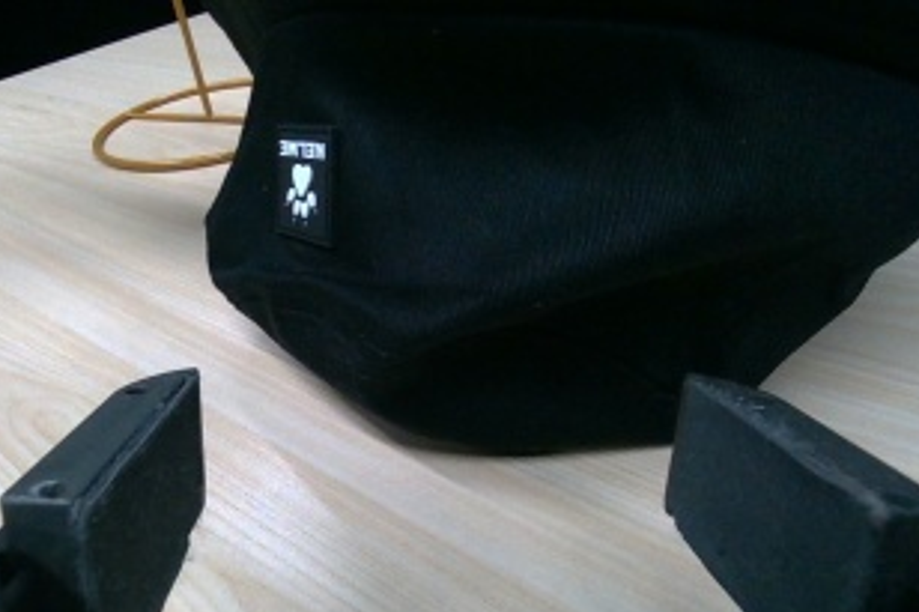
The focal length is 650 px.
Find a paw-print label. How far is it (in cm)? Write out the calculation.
Pixel: (305, 144)
Endpoints: (305, 129), (305, 237)
Span in pixels = 237 − 129 = 108 px
Real span ≈ 2.8 cm
Distance from the camera = focal length × real span / span in pixels = 650 × 2.8 / 108 = 16.9 cm
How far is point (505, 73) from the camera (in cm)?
14.0
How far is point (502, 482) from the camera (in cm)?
17.5
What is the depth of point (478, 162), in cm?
14.7
